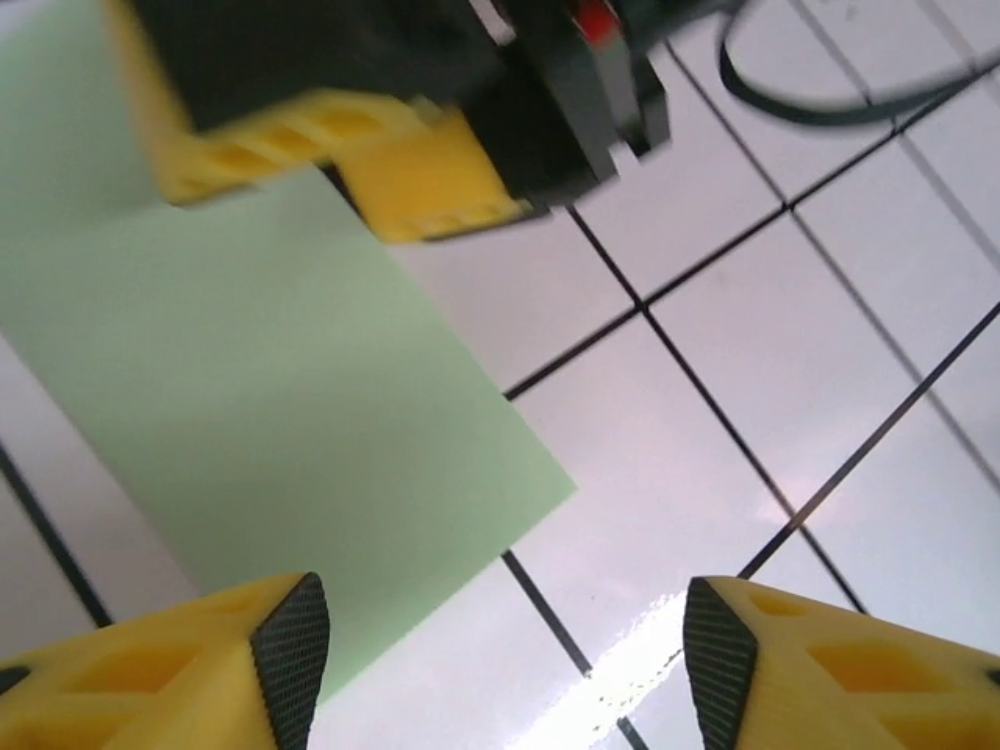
[request] What is the distance that the fingertips are from the paper at pixel (266, 391)?
a. 2.3 in
b. 1.0 in
c. 4.8 in
d. 0.5 in
[reply] c. 4.8 in
